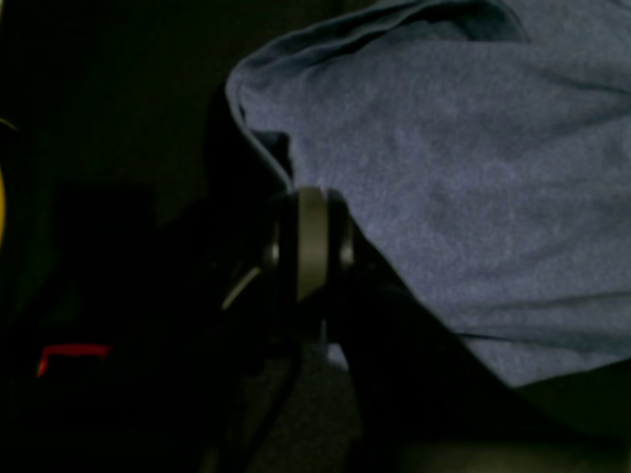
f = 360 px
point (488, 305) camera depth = 18.1 cm
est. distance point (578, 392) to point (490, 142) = 14.1 cm
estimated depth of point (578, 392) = 19.0 cm
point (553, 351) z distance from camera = 18.6 cm
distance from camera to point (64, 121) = 18.0 cm
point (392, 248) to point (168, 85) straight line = 14.9 cm
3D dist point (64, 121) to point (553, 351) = 28.0 cm
